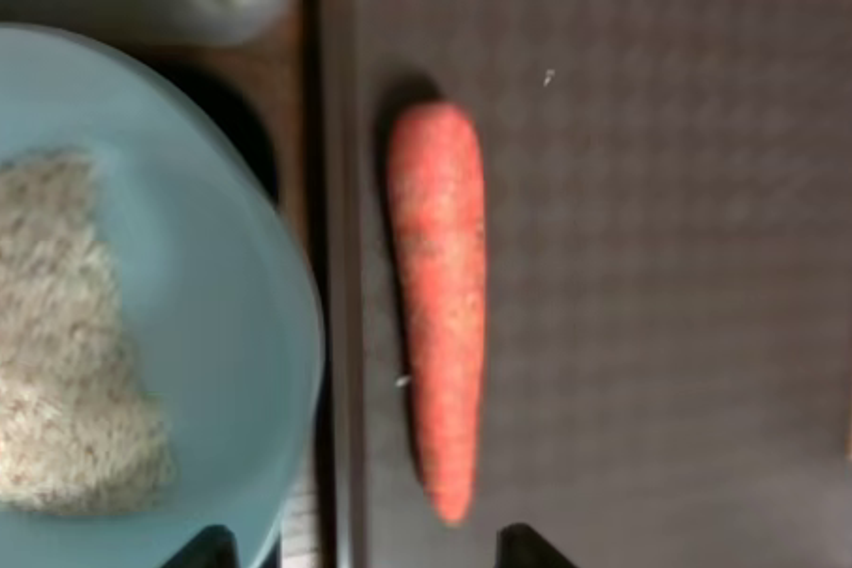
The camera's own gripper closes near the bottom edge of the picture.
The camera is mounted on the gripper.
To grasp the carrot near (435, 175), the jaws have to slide right.
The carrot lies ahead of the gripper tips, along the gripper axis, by 10.4 centimetres.
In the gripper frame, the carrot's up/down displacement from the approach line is 3.8 centimetres up.
